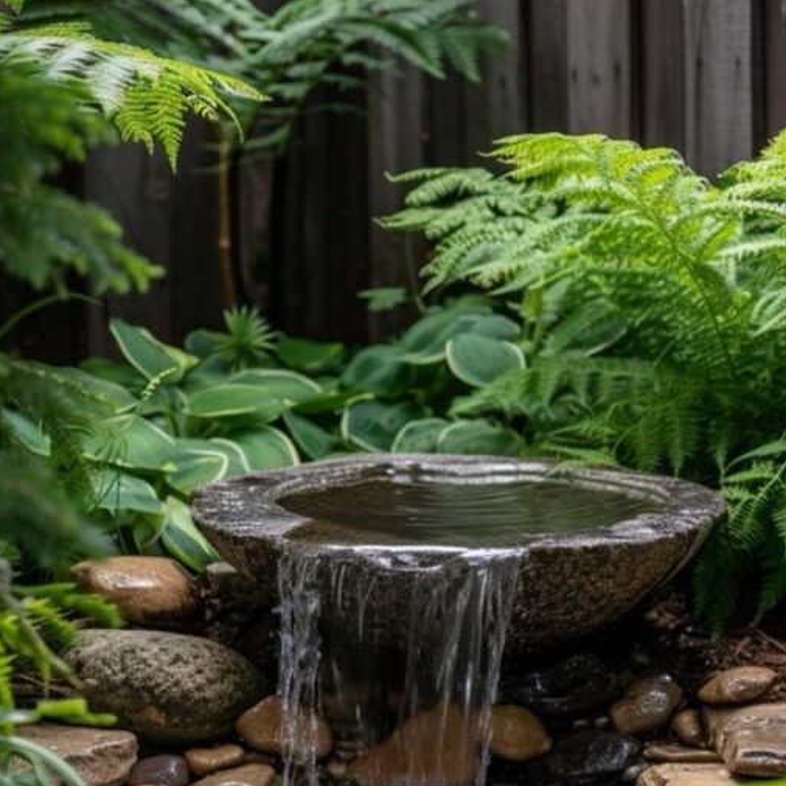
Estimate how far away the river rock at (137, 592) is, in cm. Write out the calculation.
Opposite edges: (77, 584), (199, 591)
Physical size ~ 29.5 cm
Size in the image = sqrt((199 - 77)**2 + (591 - 584)**2) = 122 px
Focal length ~ 1980 px
Distance from the camera = focal length * physical size / size in the image = 1980 * 29.5 / 122 = 478.8 cm
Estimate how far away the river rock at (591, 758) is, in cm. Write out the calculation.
Opposite edges: (548, 754), (636, 753)
Physical size ~ 19.2 cm
Size in the image = sqrt((636 - 548)**2 + (754 - 753)**2) = 88 px
Distance from the camera = focal length * physical size / size in the image = 1980 * 19.2 / 88 = 432.0 cm
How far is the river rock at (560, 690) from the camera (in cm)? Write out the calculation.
Opposite edges: (503, 701), (609, 666)
Physical size ~ 25.6 cm
Size in the image = sqrt((609 - 503)**2 + (701 - 666)**2) = 112 px
Distance from the camera = focal length * physical size / size in the image = 1980 * 25.6 / 112 = 452.6 cm
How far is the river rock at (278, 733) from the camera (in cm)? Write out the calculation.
Opposite edges: (243, 713), (329, 754)
Physical size ~ 21.4 cm
Size in the image = sqrt((329 - 243)**2 + (754 - 713)**2) = 95 px
Distance from the camera = focal length * physical size / size in the image = 1980 * 21.4 / 95 = 446.0 cm
